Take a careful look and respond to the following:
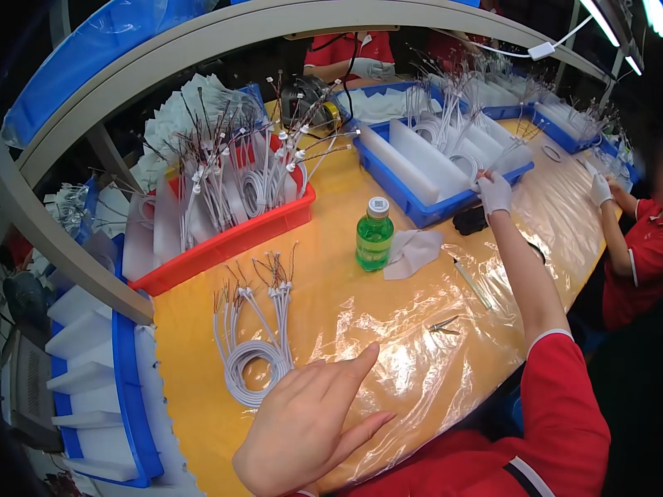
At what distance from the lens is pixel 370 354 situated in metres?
0.188

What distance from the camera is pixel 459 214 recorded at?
50.2 centimetres

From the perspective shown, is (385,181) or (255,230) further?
(385,181)

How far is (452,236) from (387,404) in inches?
13.75

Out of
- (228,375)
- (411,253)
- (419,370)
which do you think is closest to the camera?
(228,375)

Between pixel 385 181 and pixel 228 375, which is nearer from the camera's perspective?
pixel 228 375

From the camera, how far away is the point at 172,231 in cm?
46.4

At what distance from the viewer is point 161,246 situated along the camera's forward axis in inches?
16.45

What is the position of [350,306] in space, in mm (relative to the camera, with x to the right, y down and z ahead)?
(31, 96, 419)

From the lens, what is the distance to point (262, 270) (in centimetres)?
47.7

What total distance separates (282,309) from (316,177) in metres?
0.345

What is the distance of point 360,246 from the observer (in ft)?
1.349

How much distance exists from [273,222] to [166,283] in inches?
10.40

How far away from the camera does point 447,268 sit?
1.467ft

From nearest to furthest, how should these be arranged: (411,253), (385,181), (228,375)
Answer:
(228,375) < (411,253) < (385,181)

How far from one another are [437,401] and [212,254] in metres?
0.475

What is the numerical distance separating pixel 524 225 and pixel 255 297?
618mm

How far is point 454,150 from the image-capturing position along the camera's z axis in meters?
0.505

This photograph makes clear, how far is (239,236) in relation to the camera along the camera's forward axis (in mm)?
459

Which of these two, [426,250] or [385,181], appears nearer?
[426,250]

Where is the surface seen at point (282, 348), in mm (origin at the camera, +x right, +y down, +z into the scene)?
(-76, 151, 366)

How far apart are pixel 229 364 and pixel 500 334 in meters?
0.452

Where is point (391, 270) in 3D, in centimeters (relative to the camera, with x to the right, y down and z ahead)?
(10.8, 4.0, 45.2)
